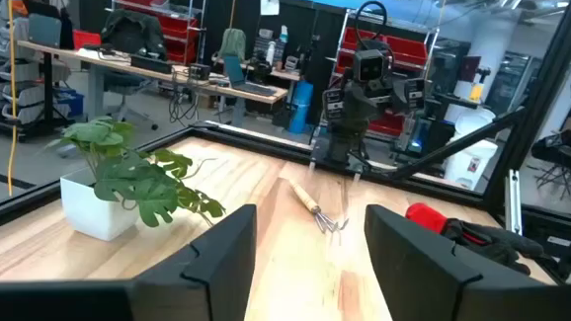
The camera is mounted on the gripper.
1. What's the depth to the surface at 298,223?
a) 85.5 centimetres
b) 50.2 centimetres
b)
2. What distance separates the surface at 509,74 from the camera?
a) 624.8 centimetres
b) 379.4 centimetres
b)
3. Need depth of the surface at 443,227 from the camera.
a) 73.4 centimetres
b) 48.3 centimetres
b)
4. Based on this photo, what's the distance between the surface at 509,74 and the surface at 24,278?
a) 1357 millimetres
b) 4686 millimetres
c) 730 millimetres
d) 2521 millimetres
b)
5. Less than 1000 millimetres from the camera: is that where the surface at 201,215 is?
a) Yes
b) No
a)
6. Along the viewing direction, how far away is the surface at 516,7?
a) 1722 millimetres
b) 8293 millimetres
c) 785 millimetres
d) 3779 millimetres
d)
